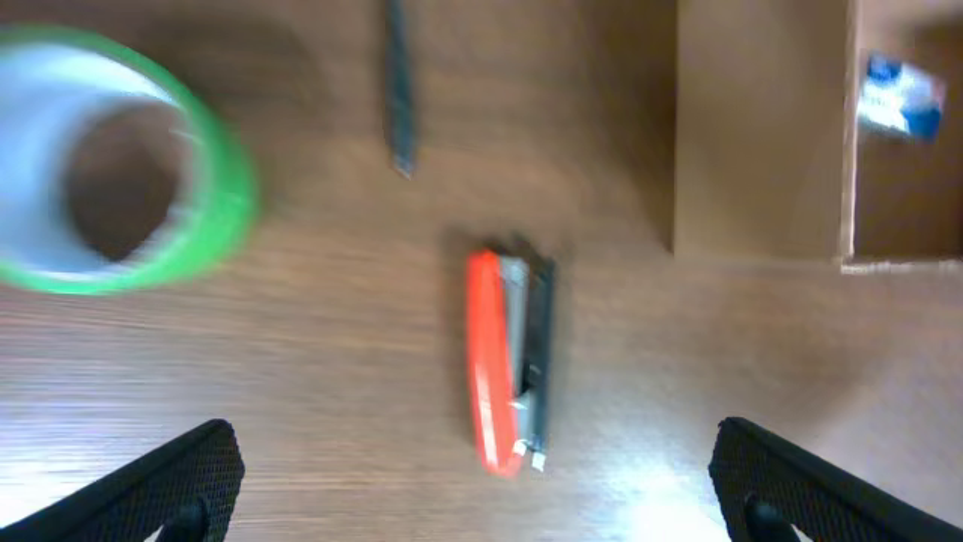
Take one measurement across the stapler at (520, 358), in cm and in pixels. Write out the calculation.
Physical size ≈ 4.0 cm
Edge pixels: (468, 357), (549, 359)
Size in pixels = √((549 − 468)² + (359 − 357)²) = 81 px
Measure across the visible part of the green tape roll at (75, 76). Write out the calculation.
Physical size ≈ 8.4 cm
Edge pixels: (127, 48), (127, 289)
Size in pixels = 289 − 48 = 241 px
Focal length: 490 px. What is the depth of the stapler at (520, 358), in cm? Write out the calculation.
Distance from the camera = focal length × physical size ÷ size in pixels = 490 × 4.0 ÷ 81 = 24.2 cm
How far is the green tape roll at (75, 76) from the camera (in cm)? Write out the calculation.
Distance from the camera = focal length × physical size ÷ size in pixels = 490 × 8.4 ÷ 241 = 17.1 cm
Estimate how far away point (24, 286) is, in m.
0.21
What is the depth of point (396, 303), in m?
0.24
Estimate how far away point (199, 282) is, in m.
0.22
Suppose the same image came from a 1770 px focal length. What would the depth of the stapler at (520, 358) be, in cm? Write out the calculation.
Distance from the camera = focal length × physical size ÷ size in pixels = 1770 × 4.0 ÷ 81 = 87.4 cm
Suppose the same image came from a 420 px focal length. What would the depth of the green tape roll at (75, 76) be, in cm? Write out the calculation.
Distance from the camera = focal length × physical size ÷ size in pixels = 420 × 8.4 ÷ 241 = 14.6 cm
